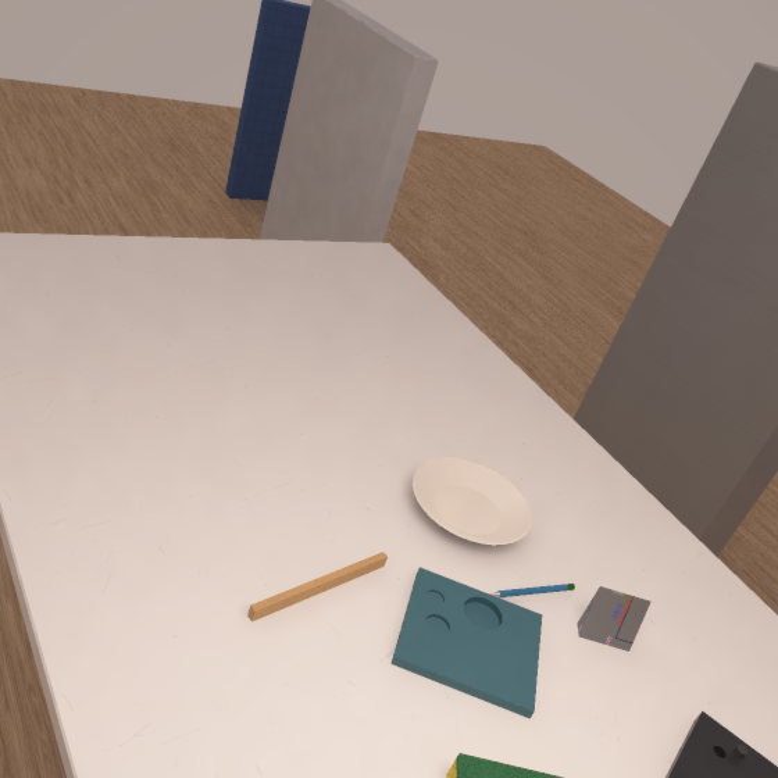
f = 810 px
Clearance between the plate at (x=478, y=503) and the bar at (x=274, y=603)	8.8 cm
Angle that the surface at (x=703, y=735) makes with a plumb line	90°
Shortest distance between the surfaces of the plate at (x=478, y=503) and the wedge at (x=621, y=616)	11.5 cm
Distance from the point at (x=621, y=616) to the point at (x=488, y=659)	17.6 cm
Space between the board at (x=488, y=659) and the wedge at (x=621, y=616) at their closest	4.8 cm
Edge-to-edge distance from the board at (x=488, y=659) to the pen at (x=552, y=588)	0.5 cm
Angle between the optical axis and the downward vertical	58°
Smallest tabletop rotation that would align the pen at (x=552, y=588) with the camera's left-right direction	21°
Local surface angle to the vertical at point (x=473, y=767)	90°
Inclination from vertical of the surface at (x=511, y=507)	59°
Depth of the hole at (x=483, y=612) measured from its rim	0.9 cm
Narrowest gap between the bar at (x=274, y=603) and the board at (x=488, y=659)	3.7 cm
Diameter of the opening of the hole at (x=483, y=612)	4.5 cm
